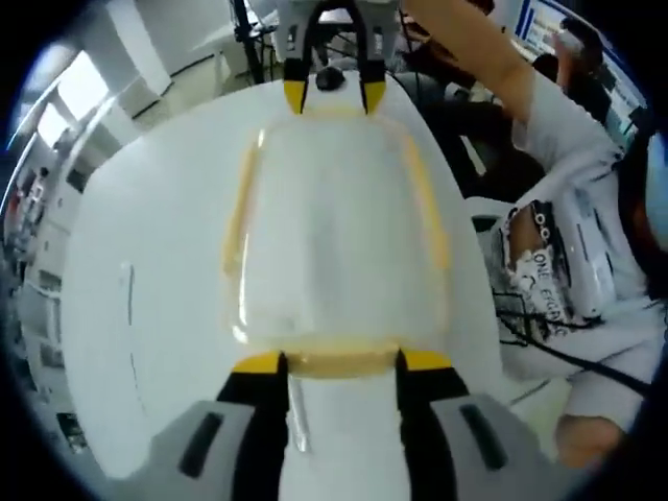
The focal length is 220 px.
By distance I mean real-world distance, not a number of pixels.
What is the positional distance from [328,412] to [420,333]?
0.141m

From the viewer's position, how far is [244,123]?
354 millimetres

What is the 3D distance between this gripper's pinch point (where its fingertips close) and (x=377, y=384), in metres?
0.140

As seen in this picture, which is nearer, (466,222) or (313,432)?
(313,432)

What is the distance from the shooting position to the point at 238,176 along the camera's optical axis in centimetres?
30.7

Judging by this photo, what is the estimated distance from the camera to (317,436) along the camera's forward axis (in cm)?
19.0

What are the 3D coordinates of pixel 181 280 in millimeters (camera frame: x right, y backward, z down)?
(-230, -255, 43)

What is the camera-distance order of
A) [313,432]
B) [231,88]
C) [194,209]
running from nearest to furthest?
[313,432] → [194,209] → [231,88]

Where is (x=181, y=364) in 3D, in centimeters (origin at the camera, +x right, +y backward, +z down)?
(-22.2, -21.5, 15.9)

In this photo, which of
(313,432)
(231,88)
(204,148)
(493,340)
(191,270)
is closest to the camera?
(313,432)

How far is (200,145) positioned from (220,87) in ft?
7.695

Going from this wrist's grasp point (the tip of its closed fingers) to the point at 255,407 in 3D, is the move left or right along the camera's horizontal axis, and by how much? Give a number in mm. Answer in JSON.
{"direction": "left", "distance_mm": 27}

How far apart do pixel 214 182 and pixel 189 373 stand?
29.6cm

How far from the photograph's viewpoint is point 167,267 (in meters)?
0.261

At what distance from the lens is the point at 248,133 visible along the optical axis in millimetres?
343

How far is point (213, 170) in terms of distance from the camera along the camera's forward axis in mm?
316

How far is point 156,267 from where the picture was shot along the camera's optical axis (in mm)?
262

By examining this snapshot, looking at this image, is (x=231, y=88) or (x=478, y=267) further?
(x=231, y=88)

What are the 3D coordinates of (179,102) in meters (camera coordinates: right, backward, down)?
(-1.996, -1.680, -1.826)

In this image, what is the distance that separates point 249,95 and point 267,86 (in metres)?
0.051

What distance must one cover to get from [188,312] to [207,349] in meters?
0.058

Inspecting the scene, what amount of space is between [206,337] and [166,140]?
0.489 meters

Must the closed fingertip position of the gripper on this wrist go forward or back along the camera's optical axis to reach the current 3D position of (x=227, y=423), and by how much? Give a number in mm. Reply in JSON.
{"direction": "back", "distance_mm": 78}

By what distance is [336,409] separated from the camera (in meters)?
0.202

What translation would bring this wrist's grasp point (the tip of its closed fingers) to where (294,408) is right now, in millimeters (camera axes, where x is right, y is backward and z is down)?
(-50, -78, 133)

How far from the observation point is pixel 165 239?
10.90 inches

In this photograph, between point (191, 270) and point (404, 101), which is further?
point (404, 101)
